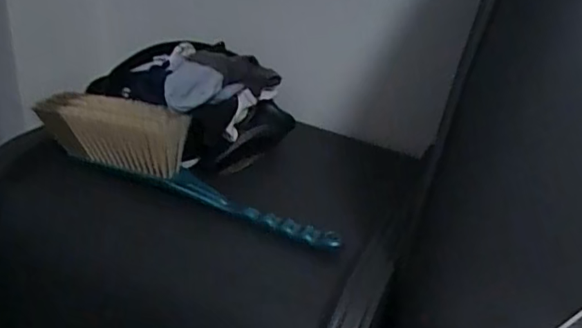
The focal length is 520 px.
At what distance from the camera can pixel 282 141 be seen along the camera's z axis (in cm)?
73.3

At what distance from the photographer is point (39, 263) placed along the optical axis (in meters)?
0.709

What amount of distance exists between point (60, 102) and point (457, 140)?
473mm

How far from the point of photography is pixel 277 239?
589 mm

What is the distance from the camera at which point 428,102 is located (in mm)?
1086

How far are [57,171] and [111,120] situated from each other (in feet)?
0.464

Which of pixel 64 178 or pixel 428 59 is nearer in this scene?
pixel 64 178

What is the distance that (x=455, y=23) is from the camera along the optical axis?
0.851 metres

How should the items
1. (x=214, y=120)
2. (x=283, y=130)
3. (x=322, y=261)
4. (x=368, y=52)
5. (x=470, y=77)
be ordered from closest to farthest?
(x=470, y=77)
(x=322, y=261)
(x=214, y=120)
(x=283, y=130)
(x=368, y=52)

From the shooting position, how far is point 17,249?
2.333 feet

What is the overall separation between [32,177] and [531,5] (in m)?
0.619

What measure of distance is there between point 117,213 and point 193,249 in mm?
114

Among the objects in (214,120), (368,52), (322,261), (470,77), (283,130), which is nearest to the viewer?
(470,77)

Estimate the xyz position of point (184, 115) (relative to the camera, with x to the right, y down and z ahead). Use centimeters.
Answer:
(-12.4, -5.6, 60.0)

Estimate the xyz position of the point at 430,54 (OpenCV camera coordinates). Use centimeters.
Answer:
(24.7, -19.5, 91.9)

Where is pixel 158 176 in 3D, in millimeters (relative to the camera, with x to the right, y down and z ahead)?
(-159, 15, 622)

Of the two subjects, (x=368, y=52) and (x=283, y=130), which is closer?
(x=283, y=130)

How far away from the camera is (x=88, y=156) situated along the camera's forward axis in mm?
655

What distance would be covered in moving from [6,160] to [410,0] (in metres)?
0.595

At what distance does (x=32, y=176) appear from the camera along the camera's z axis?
0.687 meters

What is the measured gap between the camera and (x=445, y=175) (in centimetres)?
46.3

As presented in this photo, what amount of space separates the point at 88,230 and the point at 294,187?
11.15 inches

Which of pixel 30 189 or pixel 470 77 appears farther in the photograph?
pixel 30 189
